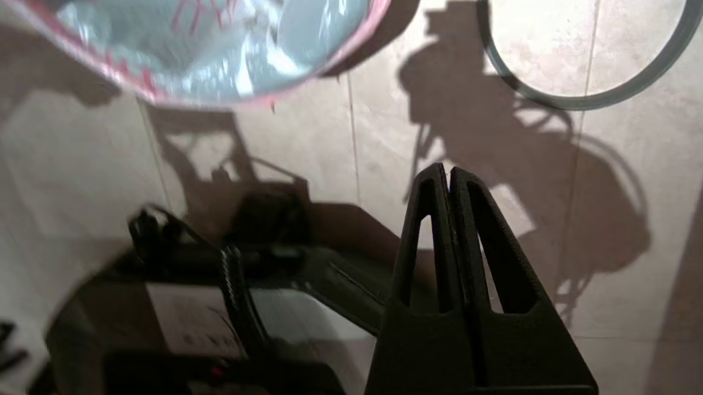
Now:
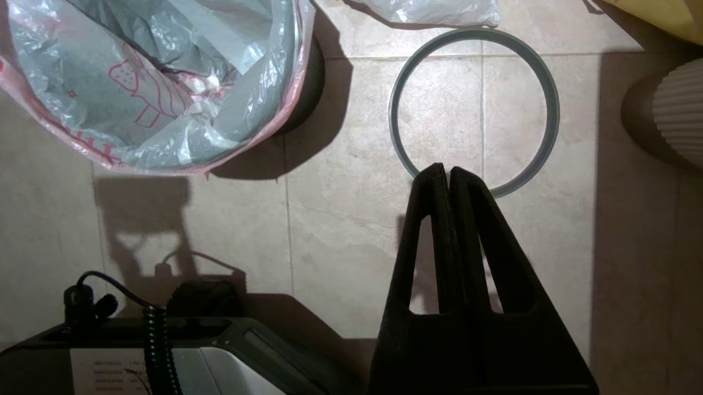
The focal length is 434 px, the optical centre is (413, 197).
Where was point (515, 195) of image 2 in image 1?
[624, 104]
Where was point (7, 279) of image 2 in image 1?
[67, 179]
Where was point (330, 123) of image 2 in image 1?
[402, 7]
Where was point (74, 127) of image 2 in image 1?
[99, 45]
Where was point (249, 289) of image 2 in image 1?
[312, 198]
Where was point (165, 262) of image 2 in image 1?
[222, 168]
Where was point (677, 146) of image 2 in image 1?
out of view
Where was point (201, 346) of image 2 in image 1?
[281, 287]
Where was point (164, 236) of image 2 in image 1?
[217, 138]
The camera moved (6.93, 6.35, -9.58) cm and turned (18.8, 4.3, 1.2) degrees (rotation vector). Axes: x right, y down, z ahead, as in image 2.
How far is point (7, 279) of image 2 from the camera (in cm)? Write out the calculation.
In image 1: (67, 179)
Lens distortion: small
With the camera's turn undone = (67, 179) rotated by (-18.8, -4.3, -1.2) degrees = (-7, 338)
Disparity in y = 338 - 279 = 59 px
Pixels from centre = 338 - 197 = 141 px
Depth = (focal length * move down - pixels from centre * move ahead) / disparity = (434 * 6.35 - 141 * (-9.58)) / 59 = (2755.9 - (-1350.78)) / 59 = 4106.68 / 59 = 69.6 cm
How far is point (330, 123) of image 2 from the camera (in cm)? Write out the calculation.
In image 1: (402, 7)
Lens distortion: small
With the camera's turn undone = (402, 7) rotated by (-18.8, -4.3, -1.2) degrees = (369, 160)
Disparity in x = 369 - 330 = 39 px
Pixels from centre = 369 - 413 = -44 px
Depth = (focal length * move right - pixels from centre * move ahead) / disparity = (434 * 6.93 - (-44) * (-9.58)) / 39 = (3007.62 - 421.52) / 39 = 2586.1 / 39 = 66.3 cm
